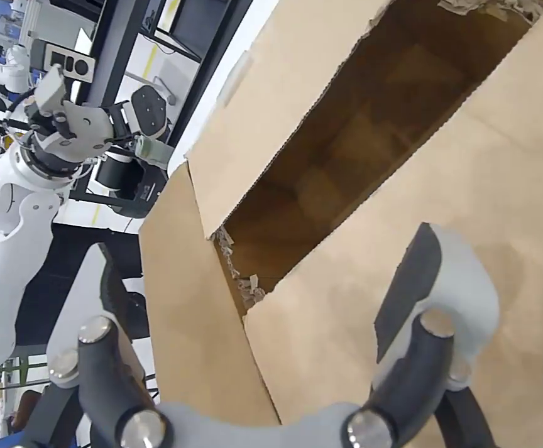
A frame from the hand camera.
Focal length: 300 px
(1) The spot at (29, 157) and the spot at (151, 21): which of them is farther from the lens?
Solution: The spot at (151, 21).
(2) Which one's nearer, the spot at (93, 402) or the spot at (281, 215)?
Solution: The spot at (93, 402).
(3) How much distance lies between the spot at (93, 402) and the spot at (131, 391), point to point? In mm, please. Roughly is fine.
Solution: 8 mm.
(4) Estimate depth: the spot at (52, 64). In mm, please. Roughly is fine.
Solution: 332 mm.
(5) the depth at the spot at (131, 391)? In mm, please. Roughly is fine.
Solution: 69 mm.
